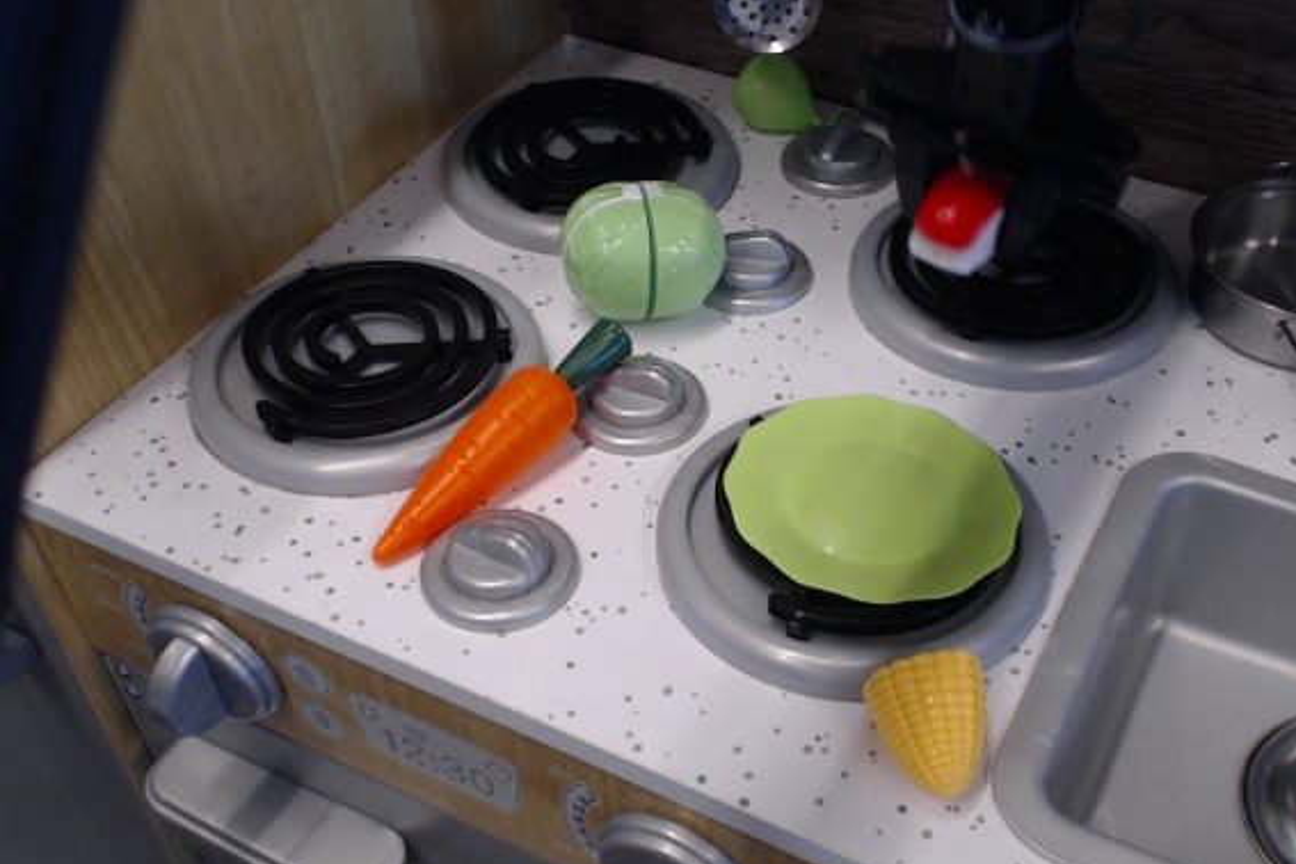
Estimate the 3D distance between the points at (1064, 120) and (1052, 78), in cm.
1.5
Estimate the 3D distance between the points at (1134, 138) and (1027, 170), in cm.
3.9
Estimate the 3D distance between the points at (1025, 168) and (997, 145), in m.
0.013
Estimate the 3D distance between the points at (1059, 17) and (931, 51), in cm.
6.3
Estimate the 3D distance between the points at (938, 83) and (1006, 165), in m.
0.039
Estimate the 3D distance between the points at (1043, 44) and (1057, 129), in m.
0.046
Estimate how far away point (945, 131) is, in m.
0.494
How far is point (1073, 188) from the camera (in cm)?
48.6
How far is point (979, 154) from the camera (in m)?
0.495
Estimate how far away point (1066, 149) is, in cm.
46.7
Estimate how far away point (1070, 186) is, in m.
0.486
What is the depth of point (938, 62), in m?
0.482
